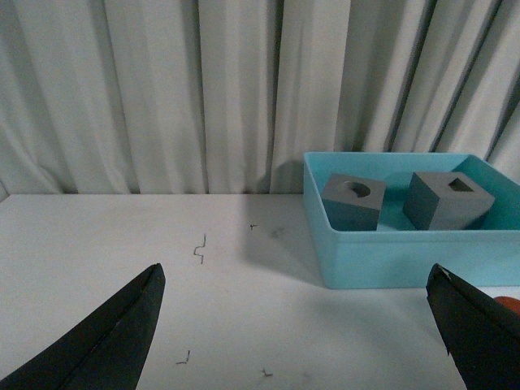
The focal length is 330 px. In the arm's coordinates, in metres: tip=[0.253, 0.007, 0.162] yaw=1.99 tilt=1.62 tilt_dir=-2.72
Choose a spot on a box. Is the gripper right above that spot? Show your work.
Box: pixel (390, 256)
Spot straight below the gripper: below the picture
Offset right in the picture ≈ 0.157 m
Offset up in the picture ≈ 0.240 m
Picture right, in the arm's axes = (cos(yaw), sin(yaw)) = (cos(1.99), sin(1.99)) = (-0.407, 0.913)
Picture up, in the arm's axes = (-sin(yaw), cos(yaw)) = (-0.913, -0.407)
Move = offset right · picture right + offset up · picture up = 0.157 · (-0.407, 0.913) + 0.240 · (-0.913, -0.407) = (-0.283, 0.046) m
New position = tip + move = (0.253, 0.007) + (-0.283, 0.046) = (-0.030, 0.053) m
Length of the move = √((-0.283)² + 0.046²) = 0.287 m
Lined up (within 0.02 m)? 0.287 ≥ 0.02, so no
